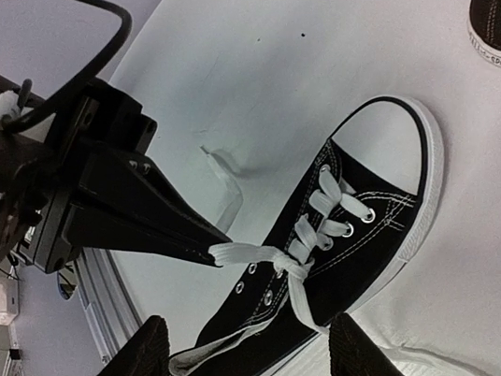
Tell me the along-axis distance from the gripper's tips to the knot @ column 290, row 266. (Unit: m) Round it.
Roughly 0.07 m.
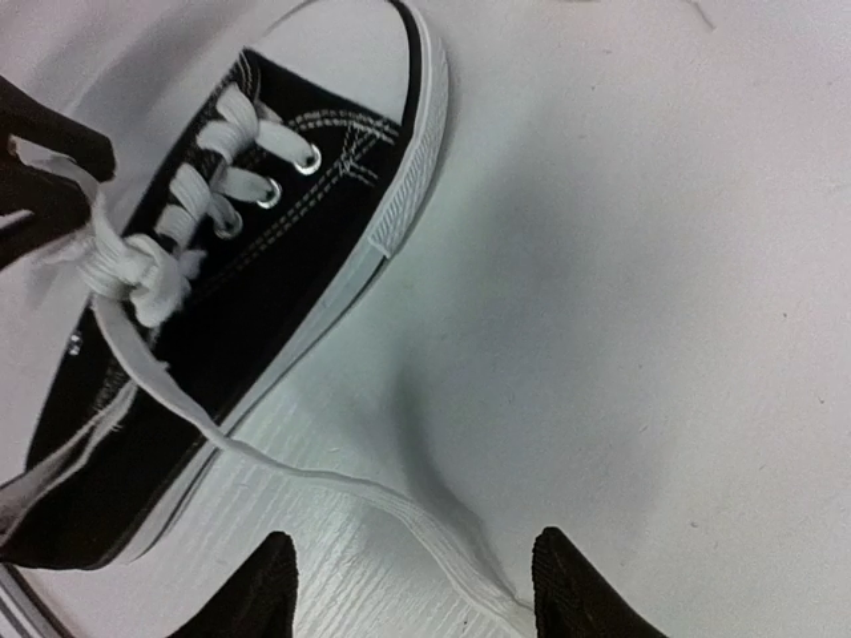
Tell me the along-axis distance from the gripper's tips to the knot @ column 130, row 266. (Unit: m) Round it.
Roughly 0.04 m.
